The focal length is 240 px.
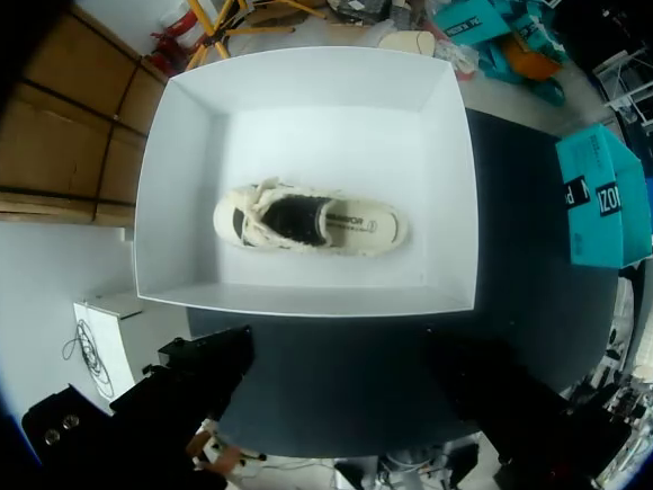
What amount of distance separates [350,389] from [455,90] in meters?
0.46

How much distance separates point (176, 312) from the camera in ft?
4.09

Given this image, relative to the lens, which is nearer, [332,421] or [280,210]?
[280,210]

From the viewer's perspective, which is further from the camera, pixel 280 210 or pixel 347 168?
pixel 347 168

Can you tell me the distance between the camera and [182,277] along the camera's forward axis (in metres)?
0.32

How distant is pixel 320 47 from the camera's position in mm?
207

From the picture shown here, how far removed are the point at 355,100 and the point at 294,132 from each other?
110 millimetres

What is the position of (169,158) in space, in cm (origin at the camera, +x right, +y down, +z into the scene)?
(-22.0, -12.0, 26.3)

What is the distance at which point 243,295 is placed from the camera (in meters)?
0.28

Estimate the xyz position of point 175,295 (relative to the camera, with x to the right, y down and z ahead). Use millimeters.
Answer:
(-191, 63, 251)

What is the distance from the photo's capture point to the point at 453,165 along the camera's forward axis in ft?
0.78

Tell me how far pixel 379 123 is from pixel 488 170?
0.21 m

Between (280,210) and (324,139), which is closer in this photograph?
(280,210)

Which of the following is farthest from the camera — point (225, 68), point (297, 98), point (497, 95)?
point (497, 95)

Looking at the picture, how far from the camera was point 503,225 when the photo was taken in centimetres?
33.1

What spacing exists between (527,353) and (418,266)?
343 millimetres

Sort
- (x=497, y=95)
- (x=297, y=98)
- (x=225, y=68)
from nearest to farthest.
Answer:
(x=225, y=68), (x=297, y=98), (x=497, y=95)

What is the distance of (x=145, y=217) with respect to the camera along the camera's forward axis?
232mm

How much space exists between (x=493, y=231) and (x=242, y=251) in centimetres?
41.5

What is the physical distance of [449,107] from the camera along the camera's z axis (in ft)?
0.74

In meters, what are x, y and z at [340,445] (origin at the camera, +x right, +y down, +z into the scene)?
(0.022, 0.397, 0.347)

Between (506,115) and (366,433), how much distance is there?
173.4 cm

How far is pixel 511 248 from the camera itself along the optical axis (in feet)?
1.08
